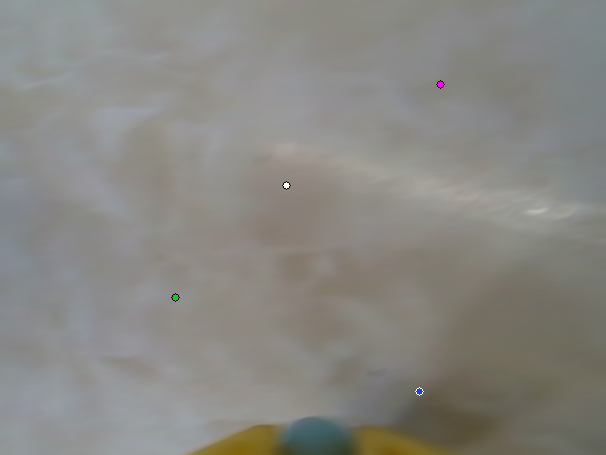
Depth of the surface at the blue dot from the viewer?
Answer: 0.10 meters.
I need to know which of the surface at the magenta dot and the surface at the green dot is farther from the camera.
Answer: The surface at the green dot.
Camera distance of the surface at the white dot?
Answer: 0.11 meters.
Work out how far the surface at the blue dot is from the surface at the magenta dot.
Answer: 0.05 meters.
